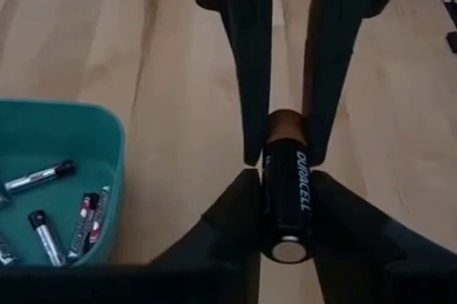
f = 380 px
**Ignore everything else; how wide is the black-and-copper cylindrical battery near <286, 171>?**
It measures about 0.011 metres.

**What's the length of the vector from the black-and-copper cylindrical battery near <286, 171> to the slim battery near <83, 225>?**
Close to 0.190 metres.

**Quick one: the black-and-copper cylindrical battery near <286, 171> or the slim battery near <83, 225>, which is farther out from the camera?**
The slim battery lies farther out.

